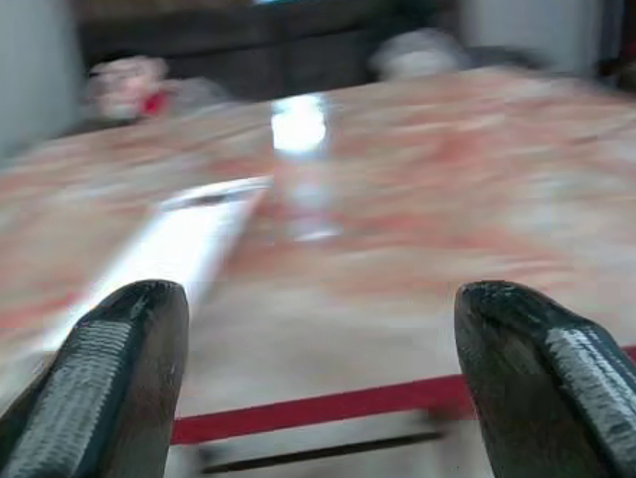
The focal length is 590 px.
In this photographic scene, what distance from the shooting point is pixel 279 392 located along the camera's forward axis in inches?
12.15

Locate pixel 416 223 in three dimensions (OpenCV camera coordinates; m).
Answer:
(0.079, -0.013, 0.485)

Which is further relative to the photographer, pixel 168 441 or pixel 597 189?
pixel 597 189

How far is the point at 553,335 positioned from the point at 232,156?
0.75 meters

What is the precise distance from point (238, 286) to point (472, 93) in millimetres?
655

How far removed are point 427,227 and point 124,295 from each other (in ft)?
1.33

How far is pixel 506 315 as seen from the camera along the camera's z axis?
8.4 centimetres

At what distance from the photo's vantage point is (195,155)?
83.1 centimetres

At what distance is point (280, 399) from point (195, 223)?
198 mm

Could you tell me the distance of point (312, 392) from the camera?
0.31 meters

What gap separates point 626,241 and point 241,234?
0.29 metres

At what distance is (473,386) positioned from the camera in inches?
3.95

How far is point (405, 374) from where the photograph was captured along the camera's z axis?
1.015ft

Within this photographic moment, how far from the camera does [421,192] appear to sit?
0.55m

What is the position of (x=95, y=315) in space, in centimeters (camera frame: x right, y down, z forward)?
(-3.0, 1.0, 7.6)

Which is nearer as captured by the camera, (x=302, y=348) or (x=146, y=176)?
(x=302, y=348)

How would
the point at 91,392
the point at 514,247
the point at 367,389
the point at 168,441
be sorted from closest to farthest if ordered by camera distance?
the point at 91,392, the point at 168,441, the point at 367,389, the point at 514,247

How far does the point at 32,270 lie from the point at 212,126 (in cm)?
51.0

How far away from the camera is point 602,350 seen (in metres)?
0.07

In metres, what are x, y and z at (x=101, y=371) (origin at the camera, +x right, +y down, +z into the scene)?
(-0.025, 0.015, 0.064)

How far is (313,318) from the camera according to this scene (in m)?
0.37

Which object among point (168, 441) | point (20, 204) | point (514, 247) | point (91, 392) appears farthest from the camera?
point (20, 204)

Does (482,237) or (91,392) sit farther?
(482,237)
